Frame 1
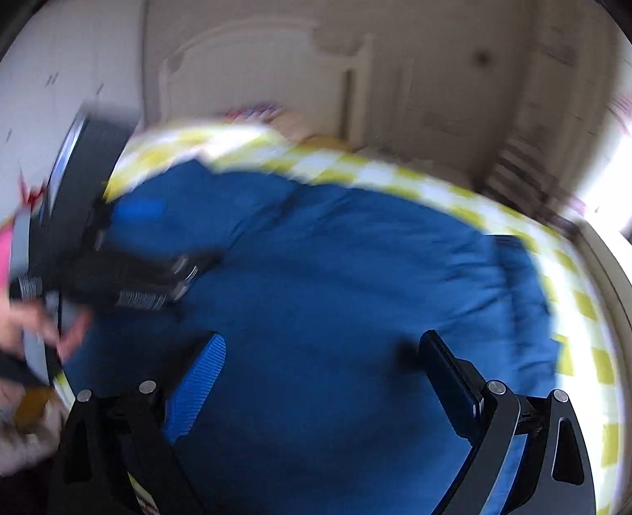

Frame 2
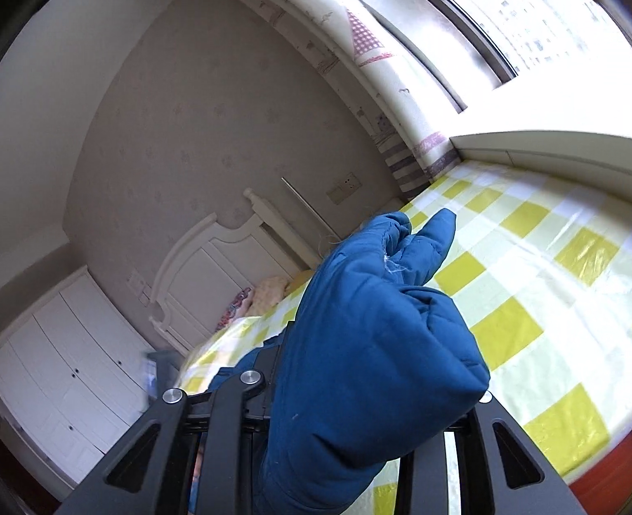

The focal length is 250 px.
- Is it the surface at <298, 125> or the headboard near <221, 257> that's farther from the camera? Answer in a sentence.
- In terms of distance to the camera, between the surface at <298, 125> and the headboard near <221, 257> the larger belongs to the headboard near <221, 257>.
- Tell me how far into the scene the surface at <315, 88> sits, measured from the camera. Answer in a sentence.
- In camera coordinates, the surface at <315, 88> has a depth of 1076 mm.
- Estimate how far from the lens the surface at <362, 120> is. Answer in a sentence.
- In camera coordinates, the surface at <362, 120> has a depth of 900 mm.
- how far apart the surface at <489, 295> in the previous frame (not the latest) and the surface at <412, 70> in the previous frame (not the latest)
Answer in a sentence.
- From the surface at <489, 295> in the previous frame (not the latest) to the surface at <412, 70> in the previous frame (not the latest) it is 1105 mm.
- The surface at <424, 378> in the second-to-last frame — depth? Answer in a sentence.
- The surface at <424, 378> in the second-to-last frame is at a depth of 107 mm.
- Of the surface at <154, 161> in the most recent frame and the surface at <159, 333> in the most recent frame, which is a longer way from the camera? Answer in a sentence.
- Between the surface at <154, 161> in the most recent frame and the surface at <159, 333> in the most recent frame, the greater distance from the camera belongs to the surface at <159, 333> in the most recent frame.
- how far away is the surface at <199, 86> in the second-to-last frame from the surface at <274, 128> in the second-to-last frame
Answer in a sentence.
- Taking depth into account, the surface at <274, 128> in the second-to-last frame and the surface at <199, 86> in the second-to-last frame are 804 mm apart.
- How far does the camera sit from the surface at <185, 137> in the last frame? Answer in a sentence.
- The range from the camera to the surface at <185, 137> in the last frame is 1244 mm.
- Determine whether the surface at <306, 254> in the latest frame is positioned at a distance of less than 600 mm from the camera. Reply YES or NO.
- NO
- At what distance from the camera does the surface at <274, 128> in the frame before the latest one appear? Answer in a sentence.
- Looking through the camera, the surface at <274, 128> in the frame before the latest one is about 973 mm away.
